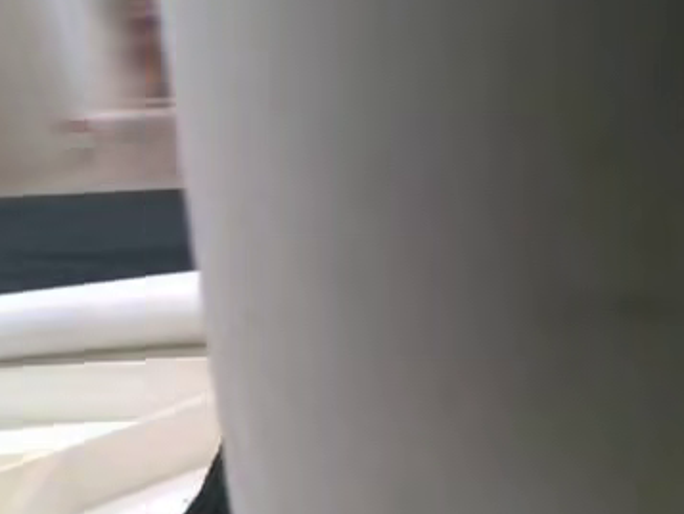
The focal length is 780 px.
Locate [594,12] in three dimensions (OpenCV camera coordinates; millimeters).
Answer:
(13, -13, 41)

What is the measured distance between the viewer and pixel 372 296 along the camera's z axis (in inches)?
1.95

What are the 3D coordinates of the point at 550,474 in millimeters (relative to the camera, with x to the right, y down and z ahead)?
(14, 14, 50)

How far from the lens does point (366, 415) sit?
52 millimetres

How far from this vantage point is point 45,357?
1.095 ft

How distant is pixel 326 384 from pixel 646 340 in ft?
0.069

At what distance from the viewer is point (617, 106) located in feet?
0.138

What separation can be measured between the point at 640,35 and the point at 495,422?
0.025 m

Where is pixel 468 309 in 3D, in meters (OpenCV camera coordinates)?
(0.008, 0.003, 0.048)

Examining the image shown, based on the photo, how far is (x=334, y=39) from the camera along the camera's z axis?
0.046 m

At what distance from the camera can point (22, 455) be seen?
0.315 metres

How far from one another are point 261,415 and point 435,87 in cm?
2.8

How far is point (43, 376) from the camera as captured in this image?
330mm

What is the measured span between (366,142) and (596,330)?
18 millimetres

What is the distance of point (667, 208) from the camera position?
0.141 ft

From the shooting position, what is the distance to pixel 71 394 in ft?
1.078

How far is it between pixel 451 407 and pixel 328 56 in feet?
0.075
